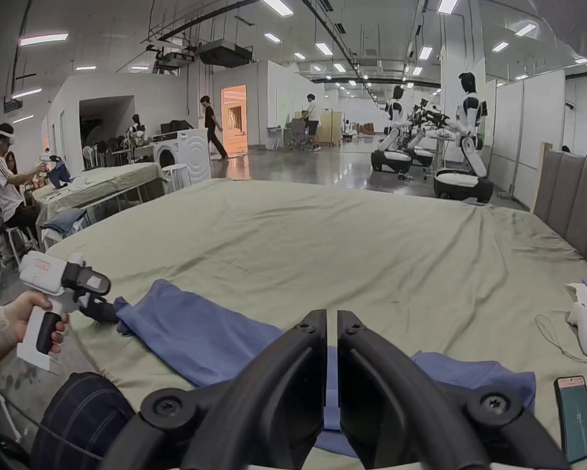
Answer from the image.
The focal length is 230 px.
Looking through the camera, the surface at [485, 159] is about 120 inches away.
The distance separating the surface at [454, 83] and the surface at [223, 374] is roughly 262 inches.
The straight-line distance between the surface at [395, 327] and the surface at [485, 159] is 181 inches.
The camera sees the surface at [395, 327] at a depth of 13 inches.
Depth-wise, of the surface at [381, 304] and the surface at [202, 159], the nearer is the surface at [381, 304].
The surface at [223, 374] appears at a camera distance of 11 inches.
